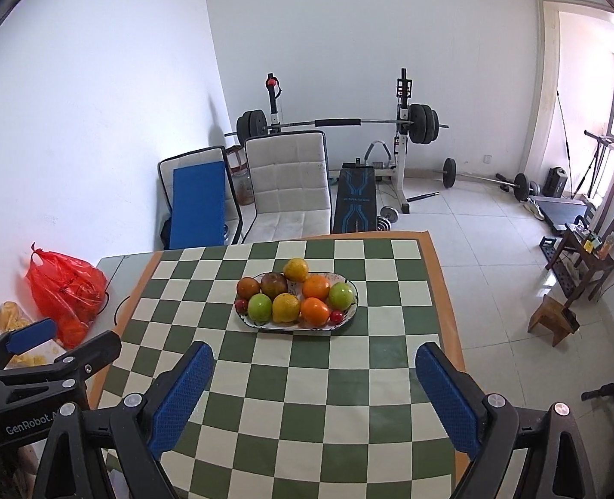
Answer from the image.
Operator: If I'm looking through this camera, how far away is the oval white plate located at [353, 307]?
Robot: 0.561 meters
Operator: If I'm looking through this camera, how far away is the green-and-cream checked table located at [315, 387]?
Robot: 0.460 meters
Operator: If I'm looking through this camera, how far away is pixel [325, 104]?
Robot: 2.062 meters
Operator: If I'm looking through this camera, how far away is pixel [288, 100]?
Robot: 2.059 meters
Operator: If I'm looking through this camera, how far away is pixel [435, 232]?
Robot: 1.819 meters
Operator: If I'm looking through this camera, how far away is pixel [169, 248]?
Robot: 1.246 meters
